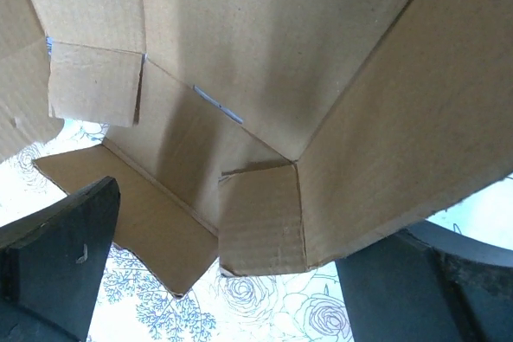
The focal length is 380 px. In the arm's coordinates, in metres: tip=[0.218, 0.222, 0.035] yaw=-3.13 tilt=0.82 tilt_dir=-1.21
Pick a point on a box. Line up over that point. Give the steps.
Box: at (329, 104)
Spot straight below the gripper: (232, 176)
Offset right in the picture ≈ 0.042 m
Offset up in the picture ≈ 0.033 m
Picture right, in the arm's axes = (cos(yaw), sin(yaw)) = (cos(-3.13), sin(-3.13)) = (-1.000, -0.012)
Picture up, in the arm's axes = (-sin(yaw), cos(yaw)) = (0.012, -1.000)
Move = offset right × picture right + offset up × picture up = 0.042 × (-1.000, -0.012) + 0.033 × (0.012, -1.000) = (-0.042, -0.034) m
Goal = tip + move = (0.218, 0.222) + (-0.042, -0.034) = (0.176, 0.188) m
Distance to move = √((-0.042)² + (-0.034)²) = 0.054 m
Lined up to begin with (within 0.02 m)? 0.054 ≥ 0.02, so no
